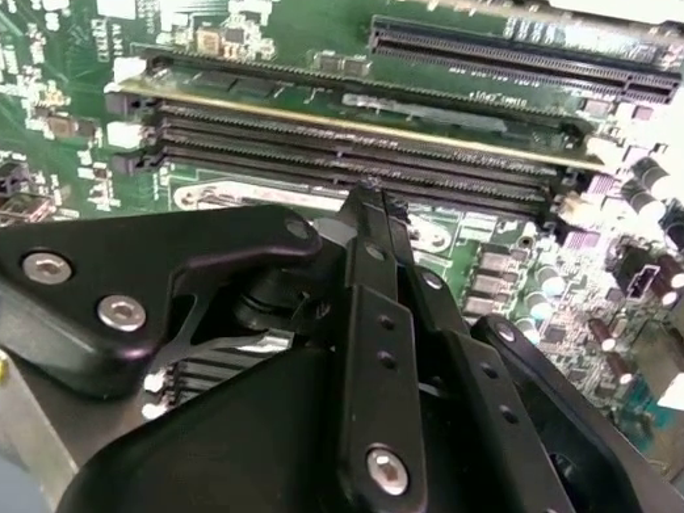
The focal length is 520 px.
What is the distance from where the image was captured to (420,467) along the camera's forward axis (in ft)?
0.214

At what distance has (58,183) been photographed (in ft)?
0.631

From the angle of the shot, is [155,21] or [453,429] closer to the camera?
[453,429]

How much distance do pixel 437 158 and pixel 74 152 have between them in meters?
0.129

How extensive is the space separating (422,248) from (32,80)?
147 mm

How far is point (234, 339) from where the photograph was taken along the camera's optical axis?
0.104m

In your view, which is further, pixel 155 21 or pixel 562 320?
pixel 562 320

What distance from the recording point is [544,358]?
0.376 ft

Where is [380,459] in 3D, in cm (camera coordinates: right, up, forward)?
(0.5, -2.5, 6.4)

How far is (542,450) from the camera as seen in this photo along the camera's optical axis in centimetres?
7.9

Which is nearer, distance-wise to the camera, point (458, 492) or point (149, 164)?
point (458, 492)

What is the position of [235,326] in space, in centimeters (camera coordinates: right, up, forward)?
(-2.1, -1.4, 10.5)

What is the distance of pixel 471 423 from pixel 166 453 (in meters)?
0.046

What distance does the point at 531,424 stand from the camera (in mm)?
84

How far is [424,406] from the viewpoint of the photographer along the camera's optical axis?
88 mm

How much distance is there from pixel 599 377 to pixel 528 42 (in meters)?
0.149

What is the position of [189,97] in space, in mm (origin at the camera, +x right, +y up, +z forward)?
(-40, 42, 137)

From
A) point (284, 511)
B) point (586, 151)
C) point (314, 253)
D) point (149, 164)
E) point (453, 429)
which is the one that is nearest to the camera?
point (284, 511)

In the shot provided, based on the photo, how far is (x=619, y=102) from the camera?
160 mm

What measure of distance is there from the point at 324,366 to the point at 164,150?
11.9cm

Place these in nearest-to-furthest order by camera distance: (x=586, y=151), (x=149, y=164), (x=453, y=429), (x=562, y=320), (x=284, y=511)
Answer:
1. (x=284, y=511)
2. (x=453, y=429)
3. (x=586, y=151)
4. (x=149, y=164)
5. (x=562, y=320)

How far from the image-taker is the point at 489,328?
0.116 m
